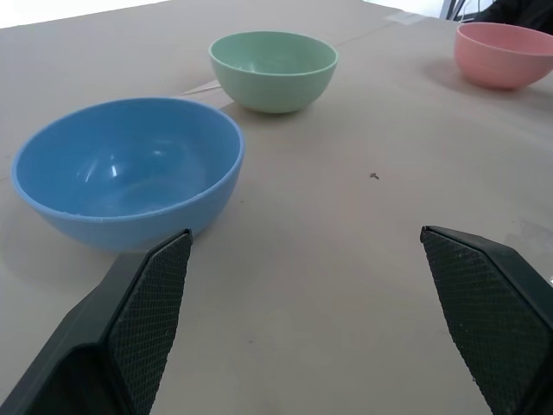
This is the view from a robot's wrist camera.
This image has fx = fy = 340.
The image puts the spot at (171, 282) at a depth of 9 centimeters.
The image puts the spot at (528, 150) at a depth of 33 centimeters.
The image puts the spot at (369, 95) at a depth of 41 centimeters.
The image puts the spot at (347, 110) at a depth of 37 centimeters.
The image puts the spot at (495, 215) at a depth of 26 centimeters.
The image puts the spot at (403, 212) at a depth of 26 centimeters.
